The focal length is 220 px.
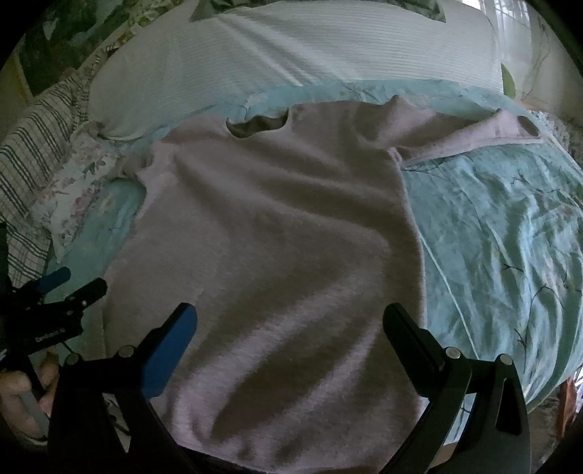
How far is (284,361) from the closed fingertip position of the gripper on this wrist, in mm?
59

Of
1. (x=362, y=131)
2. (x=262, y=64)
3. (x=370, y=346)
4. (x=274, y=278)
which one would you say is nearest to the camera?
(x=370, y=346)

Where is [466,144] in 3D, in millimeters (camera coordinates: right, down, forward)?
(257, -142, 226)

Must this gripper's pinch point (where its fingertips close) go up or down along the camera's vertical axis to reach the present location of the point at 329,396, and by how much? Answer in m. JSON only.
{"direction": "down", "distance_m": 0.070}

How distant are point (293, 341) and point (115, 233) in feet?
1.115

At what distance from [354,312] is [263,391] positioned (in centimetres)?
9.3

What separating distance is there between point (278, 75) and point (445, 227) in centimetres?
52.7

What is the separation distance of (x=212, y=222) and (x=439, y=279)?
0.887ft

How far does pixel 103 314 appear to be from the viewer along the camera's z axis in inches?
8.06

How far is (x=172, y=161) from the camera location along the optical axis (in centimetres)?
40.8

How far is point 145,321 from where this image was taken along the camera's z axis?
200mm

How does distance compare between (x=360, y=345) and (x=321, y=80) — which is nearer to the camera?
(x=360, y=345)

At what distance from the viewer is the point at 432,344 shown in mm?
69

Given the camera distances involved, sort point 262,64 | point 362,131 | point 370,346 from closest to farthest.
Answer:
point 370,346, point 362,131, point 262,64

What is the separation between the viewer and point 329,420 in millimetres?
118

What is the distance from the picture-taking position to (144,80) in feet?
1.310

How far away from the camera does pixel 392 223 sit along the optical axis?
0.632ft

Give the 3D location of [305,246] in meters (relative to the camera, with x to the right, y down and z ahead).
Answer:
(0.015, 0.003, 0.212)

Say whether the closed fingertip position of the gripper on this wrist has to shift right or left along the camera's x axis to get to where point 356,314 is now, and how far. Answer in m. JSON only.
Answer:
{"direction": "right", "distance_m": 0.049}

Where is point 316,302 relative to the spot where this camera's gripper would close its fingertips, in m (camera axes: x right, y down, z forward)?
(0.020, 0.011, 0.044)

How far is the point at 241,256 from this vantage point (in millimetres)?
242

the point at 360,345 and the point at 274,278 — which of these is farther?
the point at 274,278

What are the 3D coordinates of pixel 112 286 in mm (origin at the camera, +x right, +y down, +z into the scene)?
(-241, 58, 231)

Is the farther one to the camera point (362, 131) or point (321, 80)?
point (321, 80)

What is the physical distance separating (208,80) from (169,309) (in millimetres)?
562

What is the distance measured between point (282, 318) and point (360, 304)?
63 mm

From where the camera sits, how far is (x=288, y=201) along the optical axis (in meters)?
0.269
